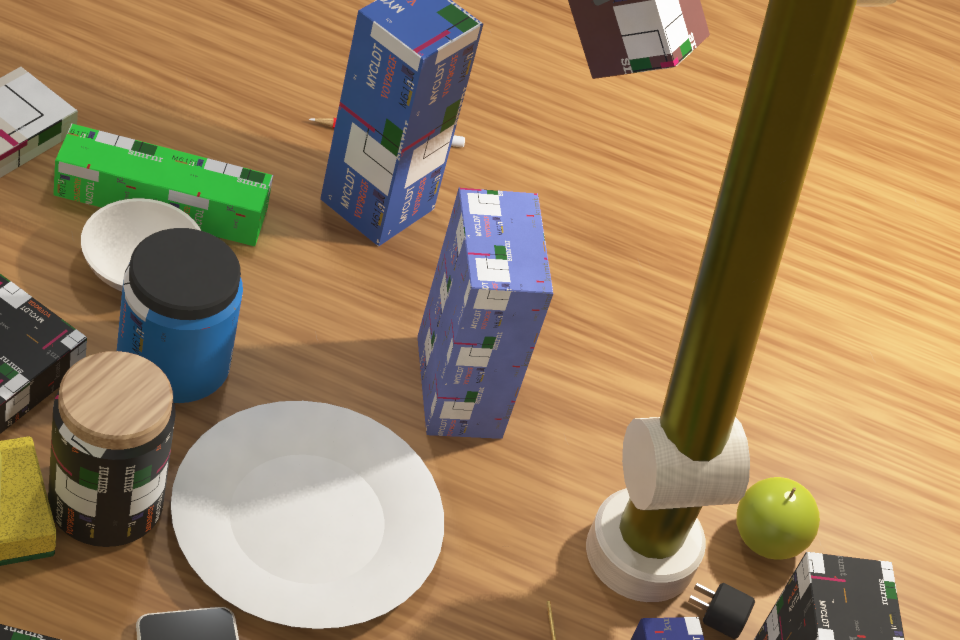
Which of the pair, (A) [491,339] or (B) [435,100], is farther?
(B) [435,100]

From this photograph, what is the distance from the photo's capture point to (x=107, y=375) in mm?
1274

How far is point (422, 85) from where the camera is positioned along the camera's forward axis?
145.3cm

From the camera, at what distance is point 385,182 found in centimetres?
153.2

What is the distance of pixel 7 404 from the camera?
1.36 m

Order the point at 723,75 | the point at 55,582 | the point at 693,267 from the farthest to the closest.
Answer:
the point at 723,75 → the point at 693,267 → the point at 55,582

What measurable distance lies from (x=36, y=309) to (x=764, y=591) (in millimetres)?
589

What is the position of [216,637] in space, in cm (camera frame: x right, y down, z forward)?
(-18.2, 21.9, 130.1)

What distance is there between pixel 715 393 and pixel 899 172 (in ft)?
1.95

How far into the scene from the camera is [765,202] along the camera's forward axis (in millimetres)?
1182

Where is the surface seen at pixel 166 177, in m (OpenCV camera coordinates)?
(-0.254, -0.115, 1.527)

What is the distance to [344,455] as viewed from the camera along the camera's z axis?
142.6 cm

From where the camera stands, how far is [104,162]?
4.998 feet

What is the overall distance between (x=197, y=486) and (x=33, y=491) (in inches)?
4.70

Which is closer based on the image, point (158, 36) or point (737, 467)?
point (737, 467)

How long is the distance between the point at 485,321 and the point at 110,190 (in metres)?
0.36

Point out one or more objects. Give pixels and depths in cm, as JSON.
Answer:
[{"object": "plug", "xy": [725, 609], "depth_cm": 138.3}]

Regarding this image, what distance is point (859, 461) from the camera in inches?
60.48
